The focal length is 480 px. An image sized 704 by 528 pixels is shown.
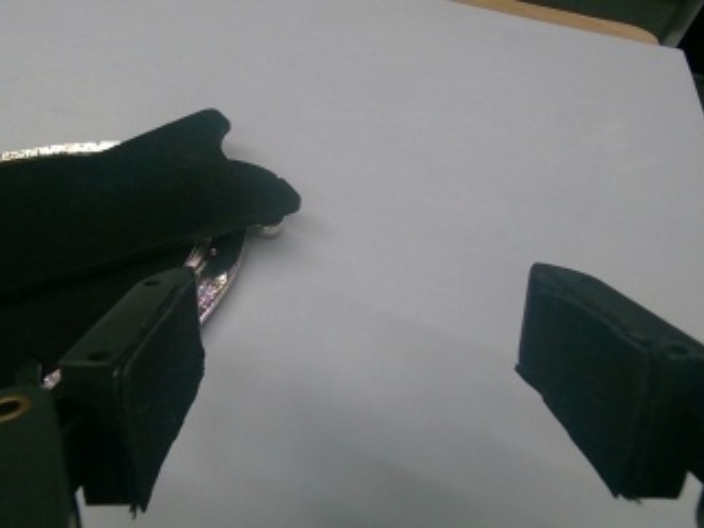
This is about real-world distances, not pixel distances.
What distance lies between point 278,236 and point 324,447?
0.270 feet

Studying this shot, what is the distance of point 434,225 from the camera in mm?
200

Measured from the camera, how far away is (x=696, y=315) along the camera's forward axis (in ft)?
0.618

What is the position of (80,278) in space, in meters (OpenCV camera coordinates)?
(-0.092, 0.005, 0.156)

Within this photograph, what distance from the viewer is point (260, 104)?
0.799ft

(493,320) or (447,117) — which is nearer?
(493,320)

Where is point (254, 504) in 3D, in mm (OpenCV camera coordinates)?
(-25, 61, 119)

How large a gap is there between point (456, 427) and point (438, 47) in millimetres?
263

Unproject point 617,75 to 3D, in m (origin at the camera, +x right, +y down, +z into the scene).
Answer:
(0.178, -0.127, 0.332)

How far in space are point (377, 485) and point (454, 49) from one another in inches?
11.29

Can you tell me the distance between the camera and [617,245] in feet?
0.687

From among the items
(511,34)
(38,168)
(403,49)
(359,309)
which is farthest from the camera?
(511,34)

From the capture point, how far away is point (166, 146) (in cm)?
19.9

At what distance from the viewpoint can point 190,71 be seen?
0.839 ft

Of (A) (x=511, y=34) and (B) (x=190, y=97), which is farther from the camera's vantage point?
(A) (x=511, y=34)

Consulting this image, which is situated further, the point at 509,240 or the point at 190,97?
the point at 190,97

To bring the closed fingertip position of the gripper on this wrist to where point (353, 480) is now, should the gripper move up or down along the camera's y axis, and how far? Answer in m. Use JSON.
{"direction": "down", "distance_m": 0.051}

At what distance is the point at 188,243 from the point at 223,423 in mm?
70

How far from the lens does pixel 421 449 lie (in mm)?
136

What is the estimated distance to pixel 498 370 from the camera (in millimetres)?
158

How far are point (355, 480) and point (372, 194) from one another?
12.0cm

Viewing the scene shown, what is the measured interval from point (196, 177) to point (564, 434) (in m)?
0.157

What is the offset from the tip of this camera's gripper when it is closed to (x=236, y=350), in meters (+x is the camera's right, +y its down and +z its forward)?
(-0.037, 0.021, 0.034)

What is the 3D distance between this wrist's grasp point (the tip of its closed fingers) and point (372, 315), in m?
0.053

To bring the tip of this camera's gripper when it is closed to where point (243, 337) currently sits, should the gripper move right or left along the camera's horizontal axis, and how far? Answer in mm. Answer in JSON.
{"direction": "left", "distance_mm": 36}

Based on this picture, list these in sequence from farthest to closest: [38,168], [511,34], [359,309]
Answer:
[511,34] → [38,168] → [359,309]

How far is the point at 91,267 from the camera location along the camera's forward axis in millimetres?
158
